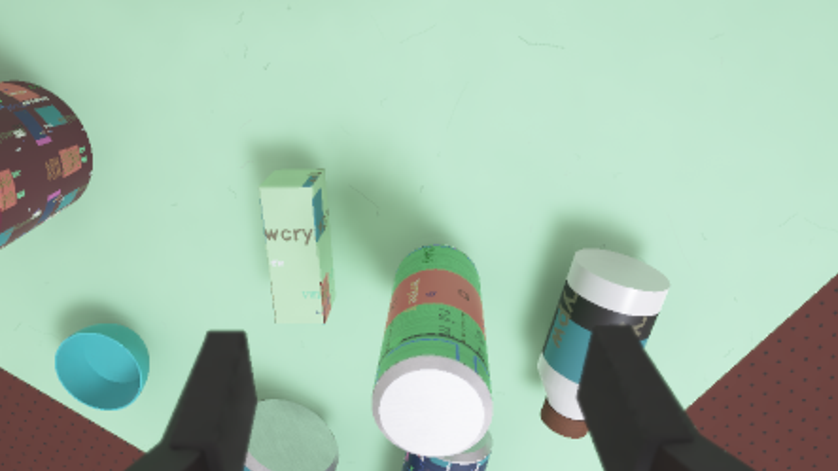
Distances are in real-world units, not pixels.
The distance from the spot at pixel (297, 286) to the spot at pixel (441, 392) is 129 millimetres.
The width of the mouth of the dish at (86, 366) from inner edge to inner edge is 59 millimetres.
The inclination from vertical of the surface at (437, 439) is 90 deg.
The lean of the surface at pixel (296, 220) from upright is 90 deg.
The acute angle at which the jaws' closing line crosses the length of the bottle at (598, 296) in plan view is 79 deg.
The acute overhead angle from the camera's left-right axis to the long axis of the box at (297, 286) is 88 deg.
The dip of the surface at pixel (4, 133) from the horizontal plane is 88 deg.
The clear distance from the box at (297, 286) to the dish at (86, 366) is 108 millimetres.
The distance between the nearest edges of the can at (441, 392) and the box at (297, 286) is 40 millimetres.
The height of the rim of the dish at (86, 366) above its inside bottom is 23 millimetres.
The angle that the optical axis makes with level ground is 69 deg.
